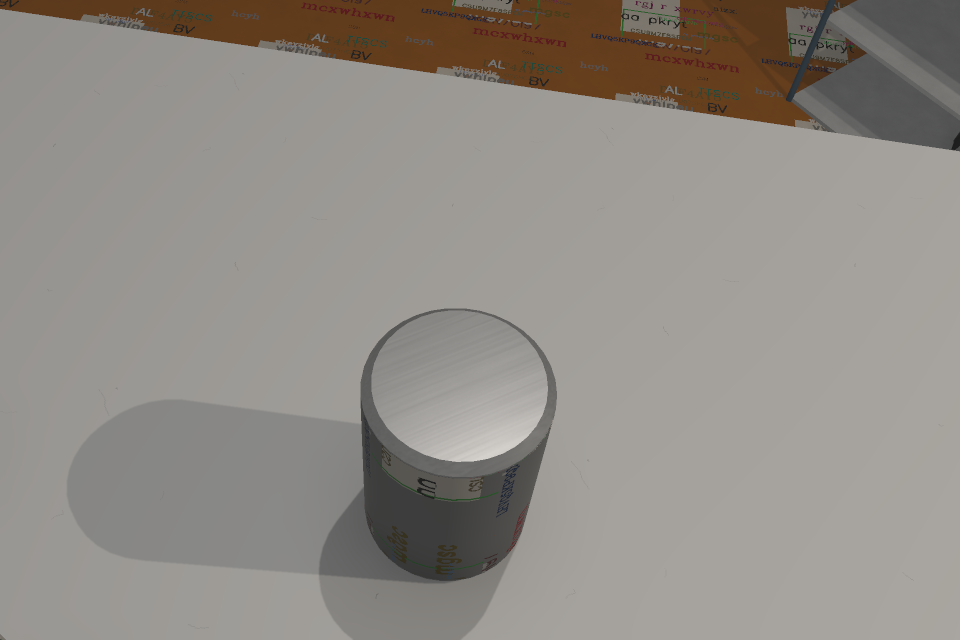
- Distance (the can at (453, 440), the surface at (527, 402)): 3.2 centimeters
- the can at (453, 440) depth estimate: 35.7 centimeters
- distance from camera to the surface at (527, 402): 36.9 centimeters
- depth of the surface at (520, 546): 45.3 centimeters
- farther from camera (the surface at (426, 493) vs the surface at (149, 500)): The surface at (149, 500)
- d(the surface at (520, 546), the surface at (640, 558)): 5.5 centimeters
